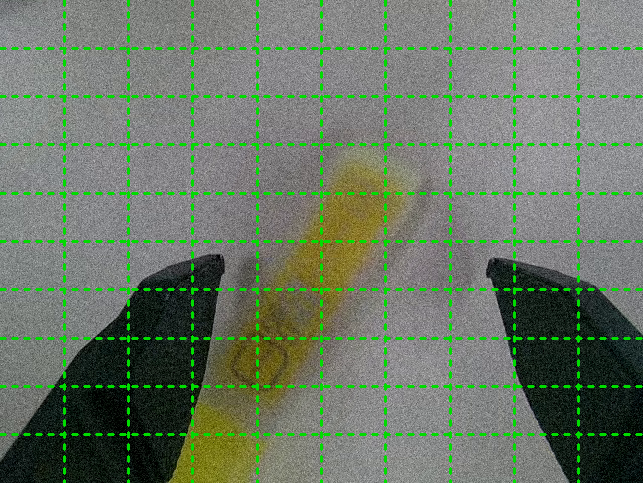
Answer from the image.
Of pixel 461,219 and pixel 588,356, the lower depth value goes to pixel 588,356.
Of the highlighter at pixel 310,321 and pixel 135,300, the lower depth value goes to pixel 135,300.
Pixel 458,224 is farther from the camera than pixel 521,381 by 3 centimeters.
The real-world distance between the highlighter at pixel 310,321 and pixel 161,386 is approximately 5 centimeters.
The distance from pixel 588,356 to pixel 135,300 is 8 centimeters.
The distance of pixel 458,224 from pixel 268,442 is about 8 centimeters.
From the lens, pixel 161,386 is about 6 centimeters away.
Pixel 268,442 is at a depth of 10 centimeters.
